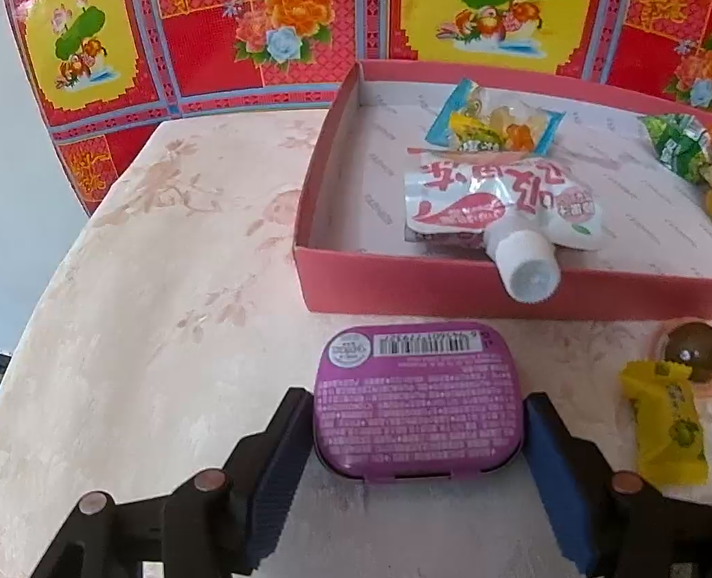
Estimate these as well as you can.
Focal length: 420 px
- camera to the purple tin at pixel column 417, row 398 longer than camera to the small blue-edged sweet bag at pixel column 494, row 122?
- No
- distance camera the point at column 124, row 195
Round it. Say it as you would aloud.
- Twenty-one centimetres
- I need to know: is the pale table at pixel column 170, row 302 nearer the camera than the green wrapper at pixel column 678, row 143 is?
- Yes
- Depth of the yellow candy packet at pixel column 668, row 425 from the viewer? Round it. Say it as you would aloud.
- Nine centimetres
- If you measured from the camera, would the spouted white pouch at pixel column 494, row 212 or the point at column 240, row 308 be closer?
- The spouted white pouch at pixel column 494, row 212
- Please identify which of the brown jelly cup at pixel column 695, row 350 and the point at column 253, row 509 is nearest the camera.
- The point at column 253, row 509
